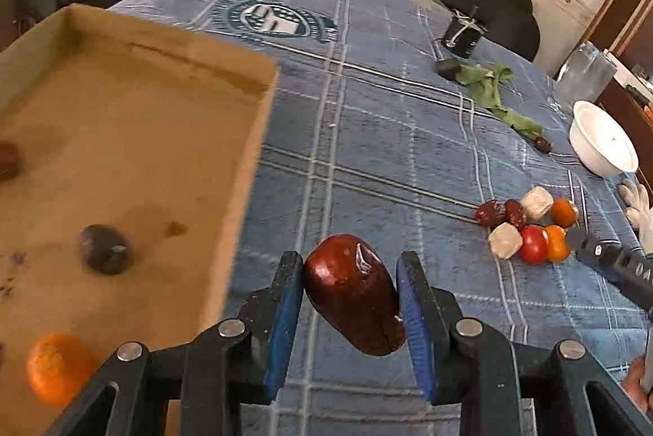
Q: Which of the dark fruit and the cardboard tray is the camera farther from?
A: The cardboard tray.
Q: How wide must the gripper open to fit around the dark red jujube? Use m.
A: 0.027m.
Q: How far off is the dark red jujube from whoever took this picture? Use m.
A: 0.107m.
